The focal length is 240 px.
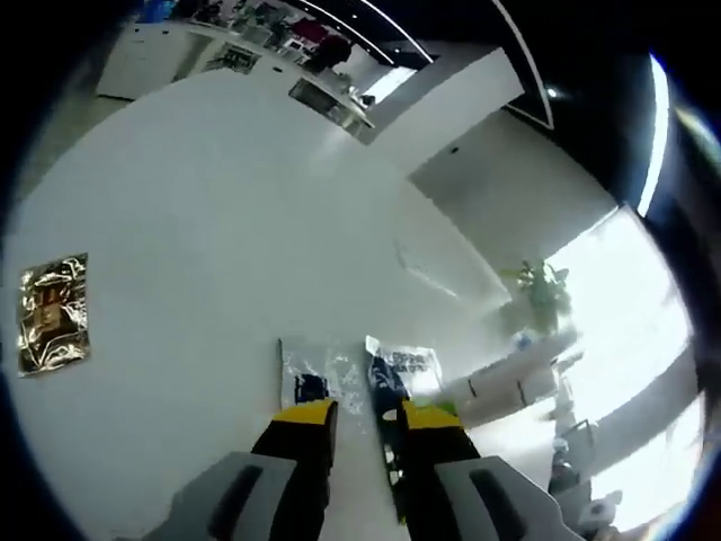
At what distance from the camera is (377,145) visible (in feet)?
6.932

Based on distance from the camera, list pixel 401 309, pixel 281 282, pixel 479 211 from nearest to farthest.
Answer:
pixel 281 282, pixel 401 309, pixel 479 211

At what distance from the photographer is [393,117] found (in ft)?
6.223

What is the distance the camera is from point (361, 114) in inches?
67.28

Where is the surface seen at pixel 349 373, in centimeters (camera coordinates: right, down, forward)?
(-1.4, 5.8, 17.1)

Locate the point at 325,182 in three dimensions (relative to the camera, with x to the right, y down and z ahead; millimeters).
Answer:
(-64, -166, 318)

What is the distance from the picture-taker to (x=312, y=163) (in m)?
0.324

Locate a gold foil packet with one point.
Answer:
[51, 313]

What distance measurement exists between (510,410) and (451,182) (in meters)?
3.088

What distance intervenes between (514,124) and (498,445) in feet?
11.781

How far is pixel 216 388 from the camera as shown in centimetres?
9.9

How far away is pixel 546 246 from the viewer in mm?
1903

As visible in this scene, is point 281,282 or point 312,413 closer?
point 312,413

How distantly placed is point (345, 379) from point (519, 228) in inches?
104.55

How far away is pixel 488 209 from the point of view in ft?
7.726

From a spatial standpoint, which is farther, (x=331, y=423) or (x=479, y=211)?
(x=479, y=211)

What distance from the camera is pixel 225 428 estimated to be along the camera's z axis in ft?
0.298

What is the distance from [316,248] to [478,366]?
0.324m

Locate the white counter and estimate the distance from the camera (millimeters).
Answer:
[225, 225], 154 millimeters
